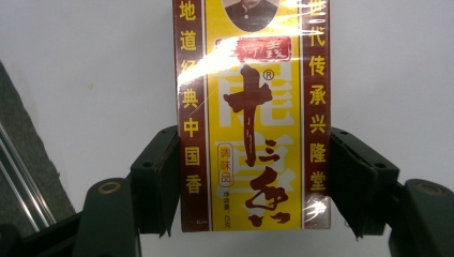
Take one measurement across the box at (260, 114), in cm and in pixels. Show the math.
Actual size ~ 5.2 cm
Endpoints: (178, 115), (329, 114)
Size in pixels = sqrt((329 - 178)**2 + (115 - 114)**2) = 151 px
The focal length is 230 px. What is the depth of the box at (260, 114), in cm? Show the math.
Distance from the camera = focal length * actual size / size in pixels = 230 * 5.2 / 151 = 7.9 cm
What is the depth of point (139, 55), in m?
0.131
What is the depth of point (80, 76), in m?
0.134
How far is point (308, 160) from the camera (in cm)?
8.1
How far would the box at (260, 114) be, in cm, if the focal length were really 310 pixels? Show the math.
Distance from the camera = focal length * actual size / size in pixels = 310 * 5.2 / 151 = 10.7 cm
